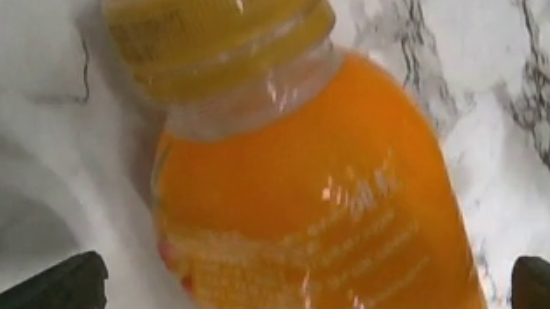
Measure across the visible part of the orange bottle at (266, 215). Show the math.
Actual span ≈ 6.2 cm
Opposite edges: (160, 251), (442, 158)
Apparent span = √((442 − 160)² + (251 − 158)²) = 297 px
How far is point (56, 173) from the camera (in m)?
0.146
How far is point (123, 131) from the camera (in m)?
0.151
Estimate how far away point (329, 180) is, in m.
0.121
